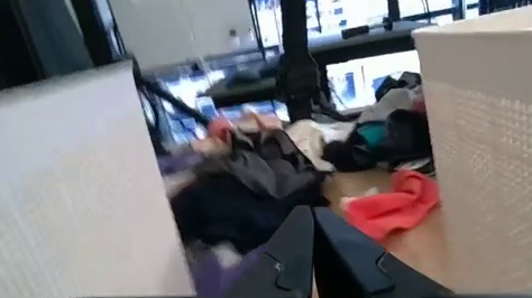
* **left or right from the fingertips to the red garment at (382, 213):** right
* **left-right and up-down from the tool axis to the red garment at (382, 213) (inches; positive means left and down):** -4.1, 6.1
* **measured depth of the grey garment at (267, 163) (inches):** 21.6
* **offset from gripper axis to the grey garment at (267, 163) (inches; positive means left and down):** 1.4, 5.7
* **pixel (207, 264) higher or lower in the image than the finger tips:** lower
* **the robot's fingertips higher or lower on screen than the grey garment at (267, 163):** lower
